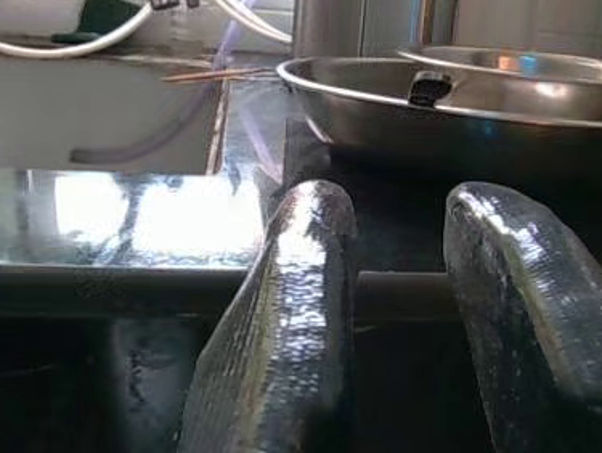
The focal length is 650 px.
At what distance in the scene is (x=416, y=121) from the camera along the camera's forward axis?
0.695ft

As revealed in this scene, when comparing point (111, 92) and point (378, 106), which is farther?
point (111, 92)

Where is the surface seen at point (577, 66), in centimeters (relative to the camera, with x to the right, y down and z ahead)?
(15.2, -8.8, 33.1)

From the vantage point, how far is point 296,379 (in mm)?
60

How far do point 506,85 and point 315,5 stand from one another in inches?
7.30

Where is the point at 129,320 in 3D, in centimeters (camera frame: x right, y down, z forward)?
(-4.2, 2.3, 16.1)

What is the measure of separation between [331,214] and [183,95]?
21.73 inches

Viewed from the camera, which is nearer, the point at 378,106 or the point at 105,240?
the point at 105,240

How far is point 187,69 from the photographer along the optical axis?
597 mm

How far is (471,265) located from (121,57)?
0.566m

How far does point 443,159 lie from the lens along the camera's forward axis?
221 millimetres

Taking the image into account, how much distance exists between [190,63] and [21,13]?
0.589 feet

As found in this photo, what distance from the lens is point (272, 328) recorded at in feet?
0.210

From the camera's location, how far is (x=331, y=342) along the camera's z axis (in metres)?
0.063

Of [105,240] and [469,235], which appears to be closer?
[469,235]

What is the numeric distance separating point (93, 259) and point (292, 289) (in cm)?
10.9

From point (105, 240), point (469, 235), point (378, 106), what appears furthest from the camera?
point (378, 106)

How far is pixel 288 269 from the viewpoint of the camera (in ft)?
0.234

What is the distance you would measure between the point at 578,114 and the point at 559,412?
23.4 cm

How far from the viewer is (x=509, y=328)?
0.071 meters

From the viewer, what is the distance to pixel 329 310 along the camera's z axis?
66 mm

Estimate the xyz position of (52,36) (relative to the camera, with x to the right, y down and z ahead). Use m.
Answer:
(-0.250, -0.192, 0.626)

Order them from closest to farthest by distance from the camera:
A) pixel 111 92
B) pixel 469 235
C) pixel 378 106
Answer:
1. pixel 469 235
2. pixel 378 106
3. pixel 111 92
